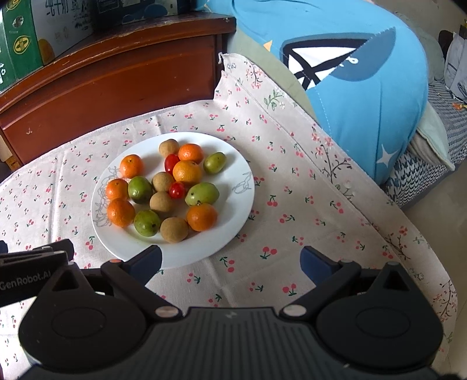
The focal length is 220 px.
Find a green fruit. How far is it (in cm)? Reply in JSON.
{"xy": [205, 191], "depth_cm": 22.9}
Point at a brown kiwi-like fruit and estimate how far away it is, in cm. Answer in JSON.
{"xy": [174, 229], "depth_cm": 20.4}
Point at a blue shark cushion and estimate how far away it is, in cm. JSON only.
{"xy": [359, 63], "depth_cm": 12.9}
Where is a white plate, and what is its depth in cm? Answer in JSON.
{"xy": [234, 182], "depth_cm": 26.0}
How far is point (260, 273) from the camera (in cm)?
20.2
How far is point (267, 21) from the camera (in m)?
0.201
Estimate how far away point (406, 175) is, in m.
0.272
